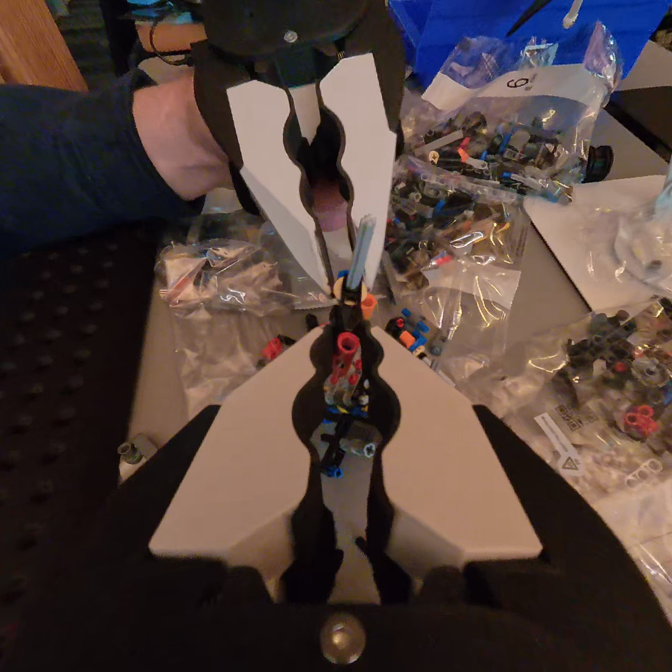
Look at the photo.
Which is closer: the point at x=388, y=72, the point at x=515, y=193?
the point at x=388, y=72
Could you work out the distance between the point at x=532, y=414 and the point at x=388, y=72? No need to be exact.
8 inches
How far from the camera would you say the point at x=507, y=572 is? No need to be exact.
2 inches
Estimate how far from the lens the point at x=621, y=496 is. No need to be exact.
8 inches
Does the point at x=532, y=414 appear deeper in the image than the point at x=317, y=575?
yes
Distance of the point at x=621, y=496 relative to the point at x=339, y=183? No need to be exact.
8 inches
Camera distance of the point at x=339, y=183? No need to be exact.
7 inches
